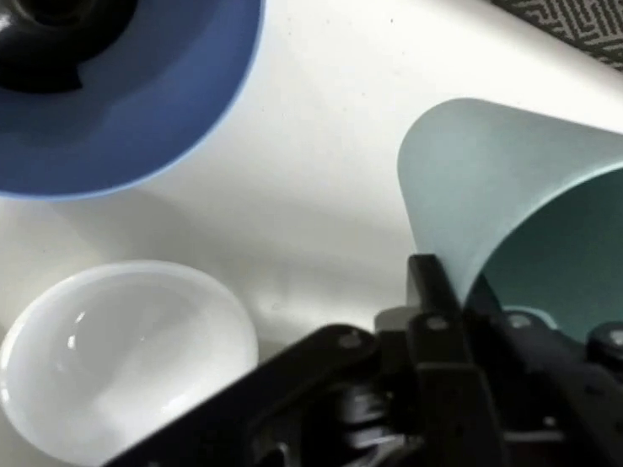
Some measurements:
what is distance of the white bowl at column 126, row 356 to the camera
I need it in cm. 38.2 cm
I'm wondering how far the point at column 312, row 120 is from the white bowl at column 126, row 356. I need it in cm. 18.3 cm
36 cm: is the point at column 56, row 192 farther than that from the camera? No
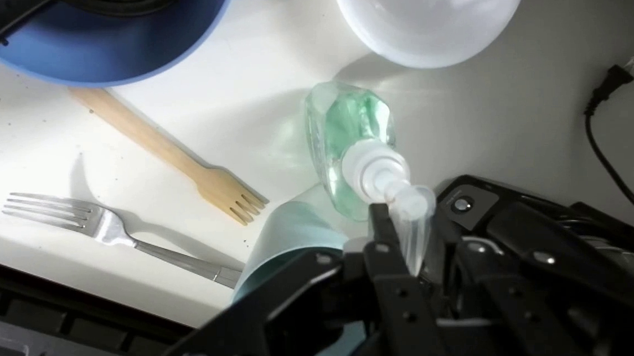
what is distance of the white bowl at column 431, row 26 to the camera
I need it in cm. 30.1 cm
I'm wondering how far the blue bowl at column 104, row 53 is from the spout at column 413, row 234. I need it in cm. 22.8 cm
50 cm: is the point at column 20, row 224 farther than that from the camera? No
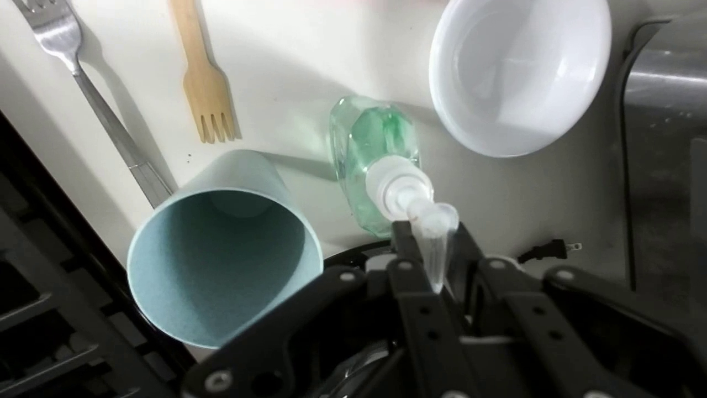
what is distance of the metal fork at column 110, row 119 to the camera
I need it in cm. 26.8 cm
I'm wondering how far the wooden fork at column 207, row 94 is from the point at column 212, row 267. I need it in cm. 11.8 cm
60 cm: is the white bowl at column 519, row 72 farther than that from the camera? No
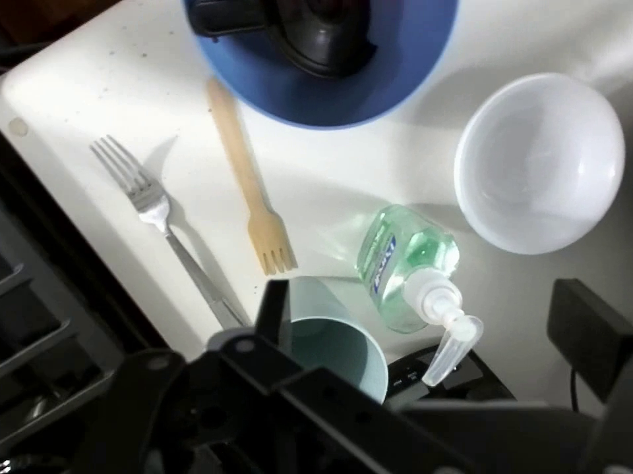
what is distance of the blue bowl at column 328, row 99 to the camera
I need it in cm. 34.5 cm
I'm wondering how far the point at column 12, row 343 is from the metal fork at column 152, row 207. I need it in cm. 17.7 cm
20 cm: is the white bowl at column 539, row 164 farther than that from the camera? Yes
